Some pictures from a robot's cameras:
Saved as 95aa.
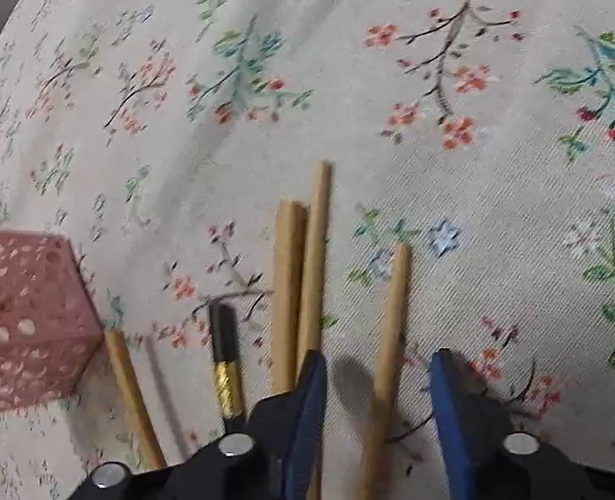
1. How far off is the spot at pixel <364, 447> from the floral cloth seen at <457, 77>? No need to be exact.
about 12 cm
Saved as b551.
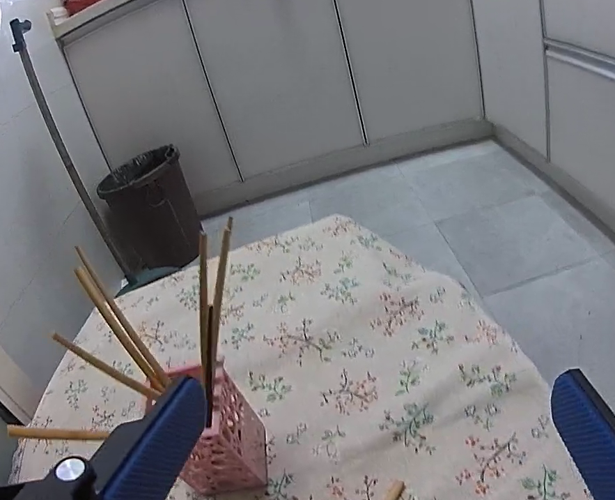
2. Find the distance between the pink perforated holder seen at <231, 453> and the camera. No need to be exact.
about 30 cm
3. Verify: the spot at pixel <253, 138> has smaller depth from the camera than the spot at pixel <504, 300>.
nope
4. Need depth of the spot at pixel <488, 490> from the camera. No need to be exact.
about 27 cm
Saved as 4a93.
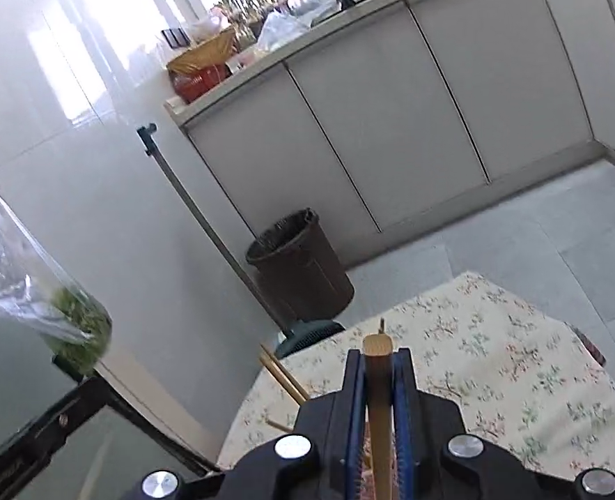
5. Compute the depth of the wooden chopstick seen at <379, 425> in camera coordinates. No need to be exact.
about 12 cm
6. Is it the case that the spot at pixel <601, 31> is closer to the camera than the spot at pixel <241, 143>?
yep
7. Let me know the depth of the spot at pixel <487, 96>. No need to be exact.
about 117 cm
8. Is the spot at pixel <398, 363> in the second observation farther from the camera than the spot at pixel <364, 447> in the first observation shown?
yep
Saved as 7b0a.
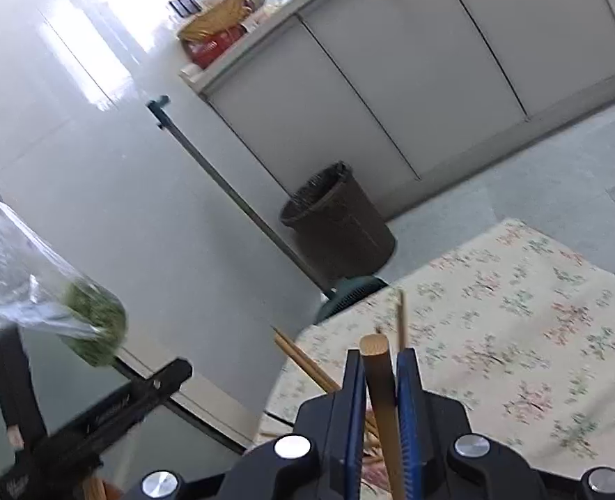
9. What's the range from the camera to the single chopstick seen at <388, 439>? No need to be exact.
about 12 cm
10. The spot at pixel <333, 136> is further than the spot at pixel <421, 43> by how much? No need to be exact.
about 24 cm
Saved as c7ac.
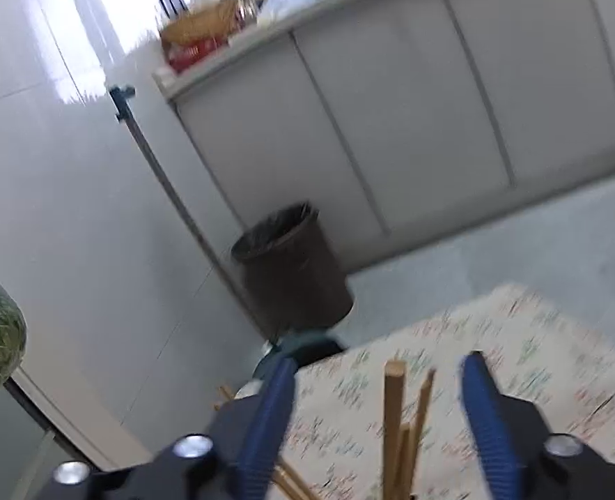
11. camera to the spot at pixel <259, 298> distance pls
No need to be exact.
about 116 cm
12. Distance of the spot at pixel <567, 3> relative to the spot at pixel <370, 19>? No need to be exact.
about 54 cm
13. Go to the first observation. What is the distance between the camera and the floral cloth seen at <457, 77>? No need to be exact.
about 12 cm
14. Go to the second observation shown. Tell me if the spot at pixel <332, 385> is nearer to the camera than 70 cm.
yep
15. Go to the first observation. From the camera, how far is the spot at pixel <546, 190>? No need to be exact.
about 11 cm
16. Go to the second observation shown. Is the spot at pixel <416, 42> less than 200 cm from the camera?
yep
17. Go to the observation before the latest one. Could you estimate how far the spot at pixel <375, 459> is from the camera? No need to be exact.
about 38 cm
